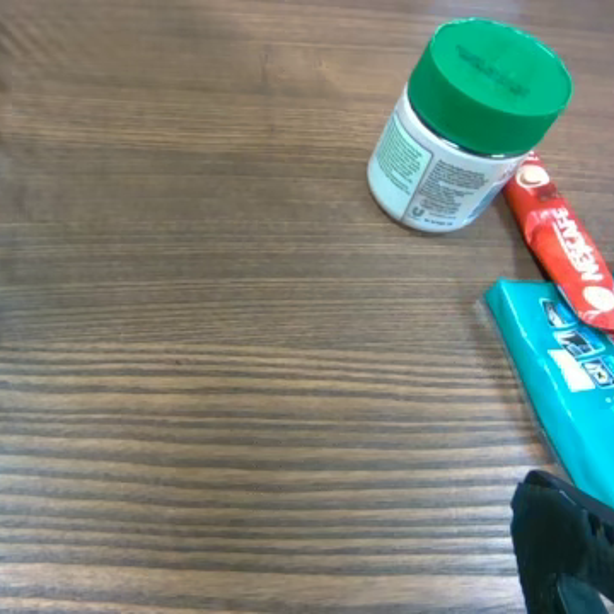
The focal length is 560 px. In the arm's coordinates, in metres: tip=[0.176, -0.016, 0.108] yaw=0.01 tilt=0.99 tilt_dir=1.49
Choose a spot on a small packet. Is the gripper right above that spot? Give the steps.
Small packet: at (555, 231)
Spot straight below the gripper: (186, 568)
Offset right in the image ≈ 0.185 m
Offset up in the image ≈ 0.162 m
Image right, in the arm's axes = (cos(yaw), sin(yaw)) = (cos(0.01), sin(0.01)) = (1.000, 0.010)
Image up, in the arm's axes = (-sin(yaw), cos(yaw)) = (-0.010, 1.000)
Move = offset right × image right + offset up × image up = 0.185 × (1.000, 0.010) + 0.162 × (-0.010, 1.000) = (0.183, 0.164) m
Goal = tip + move = (0.176, -0.016) + (0.183, 0.164) = (0.359, 0.148) m
Distance to move = √(0.183² + 0.164²) = 0.246 m
Lined up (within 0.02 m)? 0.246 ≥ 0.02, so no
